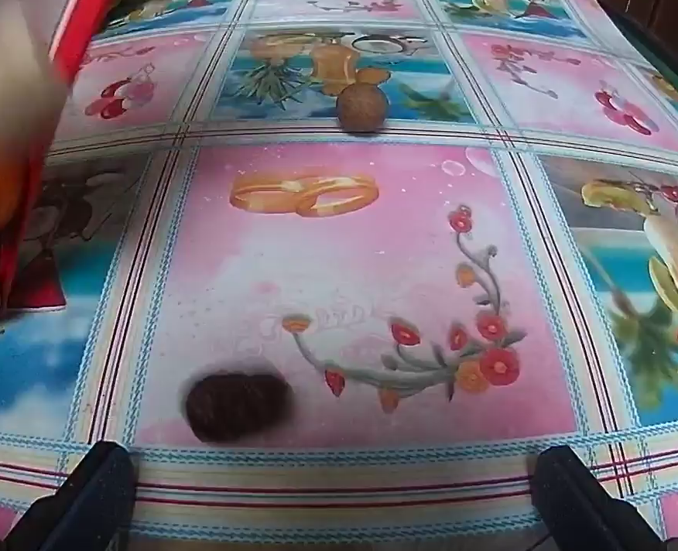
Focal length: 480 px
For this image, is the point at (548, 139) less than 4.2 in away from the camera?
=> no
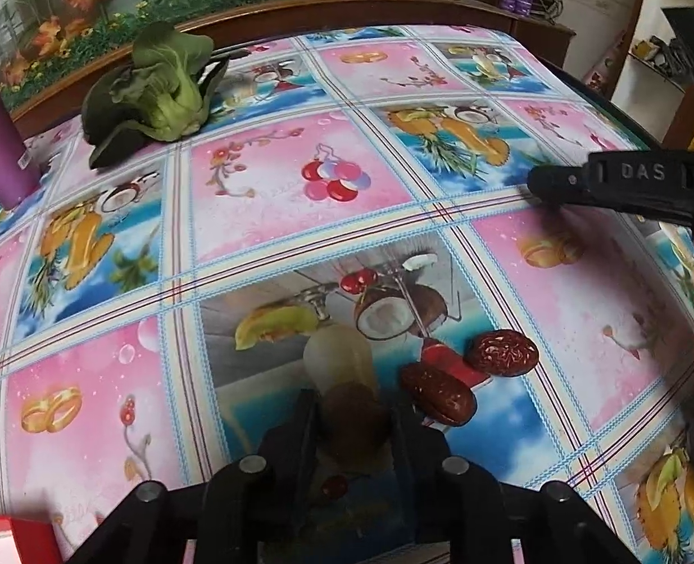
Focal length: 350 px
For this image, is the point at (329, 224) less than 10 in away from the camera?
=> yes
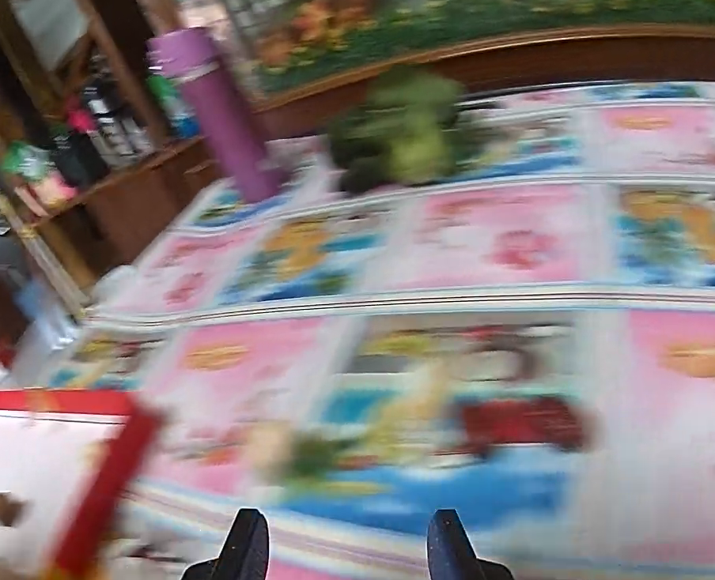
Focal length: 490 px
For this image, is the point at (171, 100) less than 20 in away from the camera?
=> no
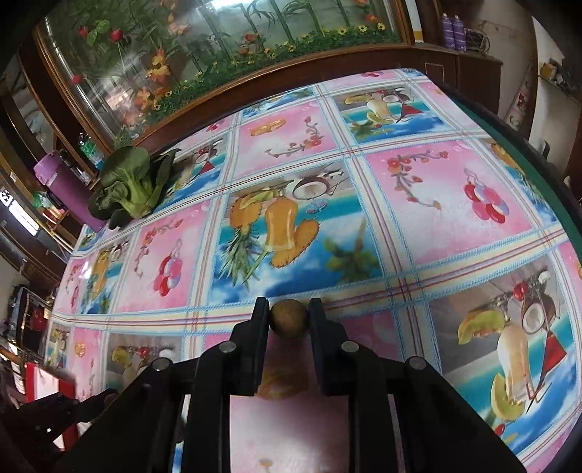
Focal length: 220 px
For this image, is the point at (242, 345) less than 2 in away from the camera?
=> no
